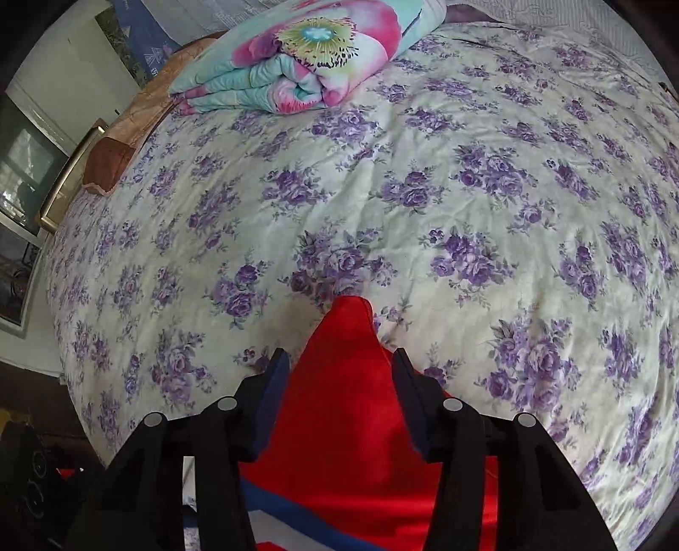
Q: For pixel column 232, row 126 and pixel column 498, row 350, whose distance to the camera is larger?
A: Pixel column 232, row 126.
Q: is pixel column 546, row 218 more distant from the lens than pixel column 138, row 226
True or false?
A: False.
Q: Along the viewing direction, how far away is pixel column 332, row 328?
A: 15.4 cm.
